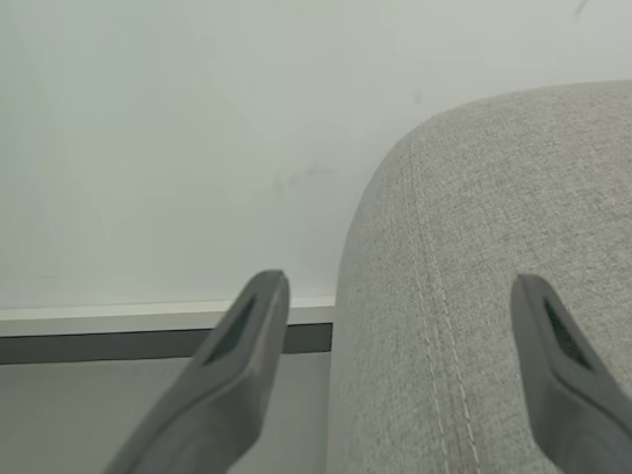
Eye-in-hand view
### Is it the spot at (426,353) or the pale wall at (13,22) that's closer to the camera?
Of the spot at (426,353) and the pale wall at (13,22), the one in front from the camera's view is the spot at (426,353).

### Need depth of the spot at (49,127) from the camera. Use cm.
Measured from the camera, the spot at (49,127) is 49.1 centimeters away.

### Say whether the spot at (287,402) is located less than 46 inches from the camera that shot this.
Yes

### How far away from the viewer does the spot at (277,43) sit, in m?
The distance between the lens and the spot at (277,43) is 0.441 meters.

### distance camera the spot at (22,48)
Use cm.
From the lens, the spot at (22,48) is about 45.5 centimeters away.

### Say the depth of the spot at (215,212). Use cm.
The distance from the camera to the spot at (215,212) is 53.0 centimeters.

